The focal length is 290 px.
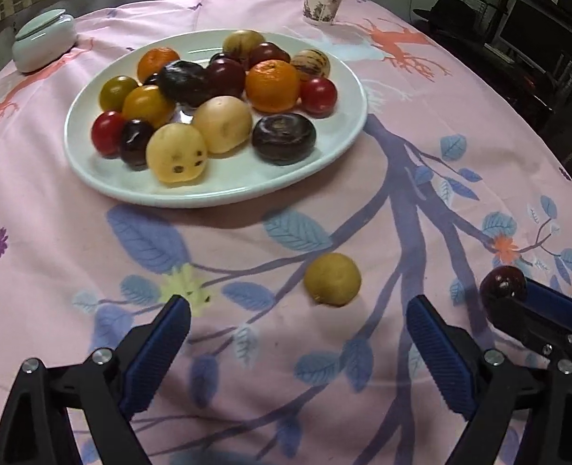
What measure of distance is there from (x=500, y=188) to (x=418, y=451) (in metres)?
0.23

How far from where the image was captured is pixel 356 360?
0.446ft

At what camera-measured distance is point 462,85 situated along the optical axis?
30.2cm

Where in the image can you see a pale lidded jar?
(45,40)

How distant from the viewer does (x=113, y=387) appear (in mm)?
62

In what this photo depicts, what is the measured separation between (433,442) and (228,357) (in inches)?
4.62

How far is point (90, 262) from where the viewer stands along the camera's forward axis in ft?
0.49

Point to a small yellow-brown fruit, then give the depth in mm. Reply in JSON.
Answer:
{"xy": [331, 279], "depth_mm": 138}

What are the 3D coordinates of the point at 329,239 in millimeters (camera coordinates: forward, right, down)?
(175, 26, 4)

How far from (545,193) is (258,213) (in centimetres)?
29.7

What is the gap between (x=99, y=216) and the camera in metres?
0.17

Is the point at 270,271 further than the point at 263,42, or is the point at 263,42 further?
the point at 263,42

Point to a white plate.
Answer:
(335, 140)

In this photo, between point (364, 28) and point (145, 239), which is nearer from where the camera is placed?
point (145, 239)

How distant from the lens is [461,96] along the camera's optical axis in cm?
28.5

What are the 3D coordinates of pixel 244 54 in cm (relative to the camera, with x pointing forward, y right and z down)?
(23.9, -4.2, -17.1)

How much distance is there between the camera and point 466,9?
74.9cm

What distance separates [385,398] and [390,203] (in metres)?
0.13

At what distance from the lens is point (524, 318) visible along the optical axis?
9.8 centimetres

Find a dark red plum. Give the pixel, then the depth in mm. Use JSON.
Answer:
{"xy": [503, 285], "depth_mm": 117}

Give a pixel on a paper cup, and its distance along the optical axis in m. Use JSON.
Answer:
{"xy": [323, 0], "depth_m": 0.343}

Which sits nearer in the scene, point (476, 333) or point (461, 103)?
point (476, 333)
